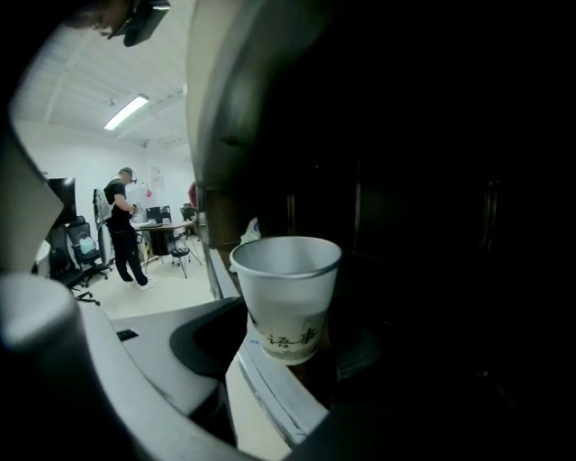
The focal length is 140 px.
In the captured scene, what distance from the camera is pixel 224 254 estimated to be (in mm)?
405

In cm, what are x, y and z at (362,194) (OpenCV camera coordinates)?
(22.1, -10.5, 36.4)

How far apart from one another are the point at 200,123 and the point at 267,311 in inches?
6.53

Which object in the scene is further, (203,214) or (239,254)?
(203,214)

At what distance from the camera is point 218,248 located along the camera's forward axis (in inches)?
18.09

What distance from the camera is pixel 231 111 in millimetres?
93

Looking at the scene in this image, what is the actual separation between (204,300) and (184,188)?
344.9 cm

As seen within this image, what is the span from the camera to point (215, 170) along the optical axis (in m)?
0.264

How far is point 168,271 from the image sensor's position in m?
1.638

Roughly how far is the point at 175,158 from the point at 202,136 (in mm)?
4448

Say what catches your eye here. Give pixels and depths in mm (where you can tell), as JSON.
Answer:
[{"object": "white paper cup", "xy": [285, 297], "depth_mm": 62}, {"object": "shelf board", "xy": [270, 378]}]

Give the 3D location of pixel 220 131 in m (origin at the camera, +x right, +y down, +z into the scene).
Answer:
(-0.072, -0.107, 0.119)

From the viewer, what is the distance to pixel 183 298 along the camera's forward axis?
3.683 feet

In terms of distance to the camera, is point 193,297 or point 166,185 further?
point 166,185

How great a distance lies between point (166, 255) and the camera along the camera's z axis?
2198 mm

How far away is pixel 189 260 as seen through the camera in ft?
6.692

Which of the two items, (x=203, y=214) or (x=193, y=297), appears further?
(x=193, y=297)
